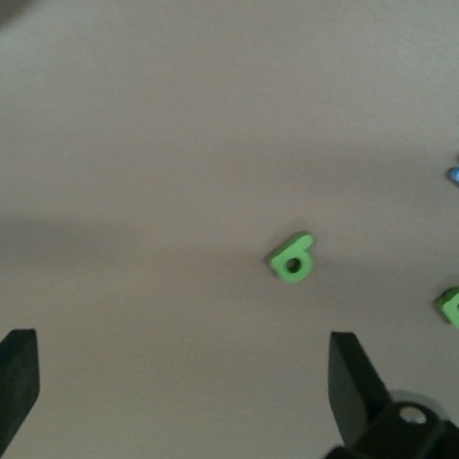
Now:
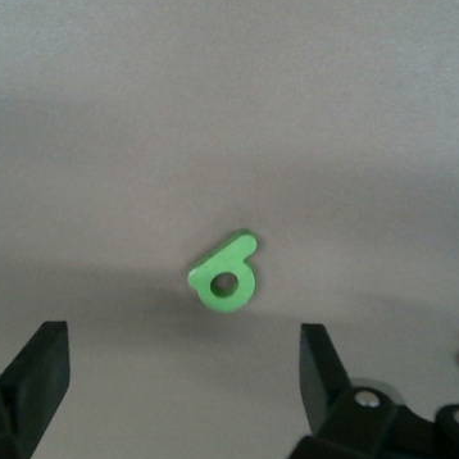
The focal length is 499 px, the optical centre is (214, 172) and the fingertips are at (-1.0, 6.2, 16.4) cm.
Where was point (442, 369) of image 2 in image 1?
[424, 311]
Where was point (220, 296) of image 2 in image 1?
[290, 272]
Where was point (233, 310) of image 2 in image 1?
[299, 280]
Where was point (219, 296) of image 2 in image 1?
[290, 272]
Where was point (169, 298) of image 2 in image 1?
[257, 274]
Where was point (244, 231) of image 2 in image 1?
[304, 232]
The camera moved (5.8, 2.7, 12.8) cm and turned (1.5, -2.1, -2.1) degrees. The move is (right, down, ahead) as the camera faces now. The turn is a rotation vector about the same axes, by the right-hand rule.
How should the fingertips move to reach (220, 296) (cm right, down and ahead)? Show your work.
Same point in image 1: (290, 272)
Lens distortion: small
Corrected for the turn = (290, 272) rotated by (-1.5, 2.1, 2.1) degrees = (305, 289)
Disparity in x = 305 − 220 = 85 px
Pixels from centre = 305 − 214 = 91 px
Depth = (focal length × move right − pixels from centre × move ahead) ÷ disparity = (499 × 5.8 − 91 × 12.8) ÷ 85 = (2894.2 − 1164.8) ÷ 85 = 1729.4 ÷ 85 = 20.3 cm
Right of the camera = (x − centre x) × depth ÷ focal length = (220 − 214) × 20.3 ÷ 499 = 0.2 cm
Down from the camera = (y − centre y) × depth ÷ focal length = (296 − 172) × 20.3 ÷ 499 = 5.0 cm
From the fingertips = (right, down, depth) − fingertips = (0.2, 5.0, 20.3) − (-1.0, 6.2, 16.4) = (1.2, -1.2, 3.9) cm
If I closed now, would that point be between the fingertips? no
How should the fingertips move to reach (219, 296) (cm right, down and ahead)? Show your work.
Same point in image 1: (290, 272)
Lens distortion: small
Corrected for the turn = (290, 272) rotated by (-1.5, 2.1, 2.1) degrees = (305, 289)
Disparity in x = 305 − 219 = 86 px
Pixels from centre = 305 − 214 = 91 px
Depth = (focal length × move right − pixels from centre × move ahead) ÷ disparity = (499 × 5.8 − 91 × 12.8) ÷ 86 = (2894.2 − 1164.8) ÷ 86 = 1729.4 ÷ 86 = 20.1 cm
Right of the camera = (x − centre x) × depth ÷ focal length = (219 − 214) × 20.1 ÷ 499 = 0.2 cm
Down from the camera = (y − centre y) × depth ÷ focal length = (296 − 172) × 20.1 ÷ 499 = 5.0 cm
From the fingertips = (right, down, depth) − fingertips = (0.2, 5.0, 20.1) − (-1.0, 6.2, 16.4) = (1.2, -1.2, 3.7) cm
If I closed now, would that point be between the fingertips? no
